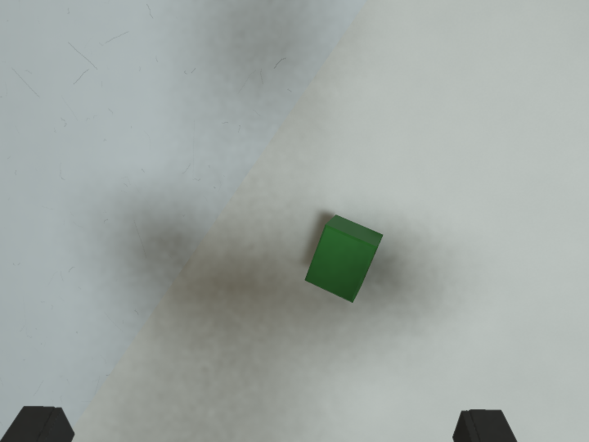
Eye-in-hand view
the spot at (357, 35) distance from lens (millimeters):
210
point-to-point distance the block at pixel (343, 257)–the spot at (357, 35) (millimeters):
108
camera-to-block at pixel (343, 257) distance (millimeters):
214
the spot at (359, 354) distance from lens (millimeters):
251
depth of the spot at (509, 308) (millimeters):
216
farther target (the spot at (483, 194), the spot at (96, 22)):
spot at (96, 22)
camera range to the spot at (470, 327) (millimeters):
225
